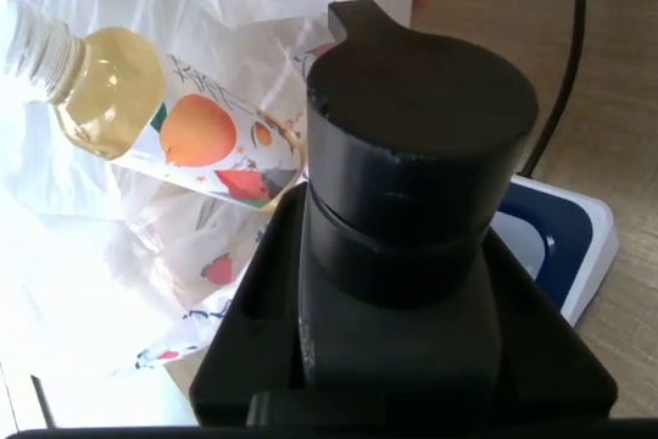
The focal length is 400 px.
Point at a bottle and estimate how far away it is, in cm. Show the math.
Position in the image: (146, 114)
Opposite edges: (117, 163), (170, 56)
Size in the image = √((170 - 117)² + (163 - 56)²) = 119 px
Real size ≈ 6.2 cm
Depth = focal length × real size / size in the image = 400 × 6.2 / 119 = 20.8 cm
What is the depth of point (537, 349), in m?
0.074
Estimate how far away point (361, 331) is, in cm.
7.0
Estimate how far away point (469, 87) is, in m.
0.063
